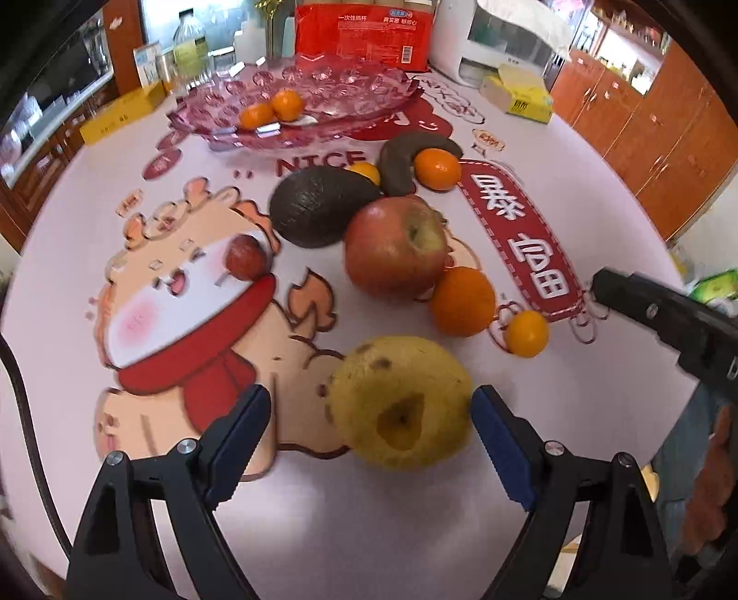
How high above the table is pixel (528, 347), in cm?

~2.0 cm

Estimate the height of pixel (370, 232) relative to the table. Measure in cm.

~5.2 cm

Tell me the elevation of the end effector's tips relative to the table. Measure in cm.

~3.9 cm

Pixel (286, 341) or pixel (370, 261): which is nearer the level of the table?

Pixel (286, 341)

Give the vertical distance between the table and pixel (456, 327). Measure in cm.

~2.2 cm

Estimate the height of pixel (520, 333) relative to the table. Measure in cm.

~2.2 cm

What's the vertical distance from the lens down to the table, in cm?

~17.1 cm

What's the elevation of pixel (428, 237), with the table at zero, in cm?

~4.9 cm

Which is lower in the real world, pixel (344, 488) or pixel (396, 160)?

Pixel (344, 488)

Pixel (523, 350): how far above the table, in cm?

~1.7 cm

